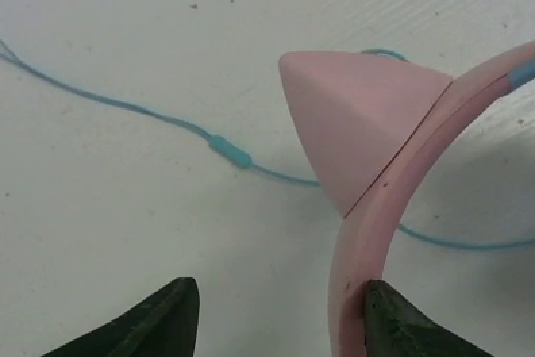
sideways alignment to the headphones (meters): 0.028 right
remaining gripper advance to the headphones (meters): 0.029
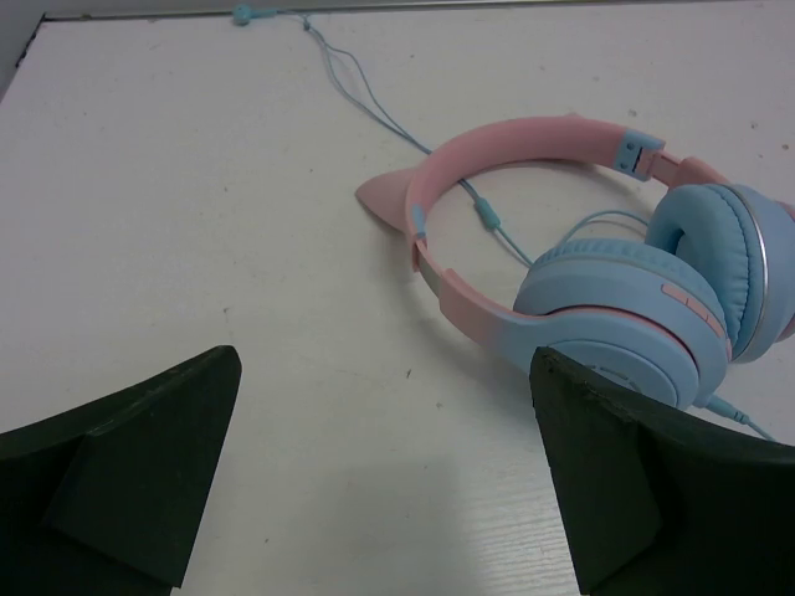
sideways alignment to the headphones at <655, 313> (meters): 0.099 right
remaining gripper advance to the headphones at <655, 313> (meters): 0.021
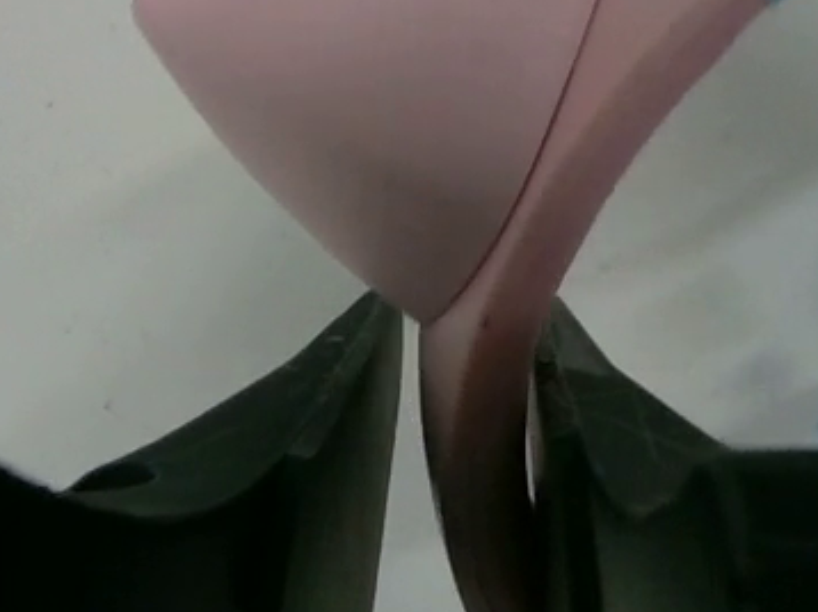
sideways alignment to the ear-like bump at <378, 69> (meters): 0.006 left
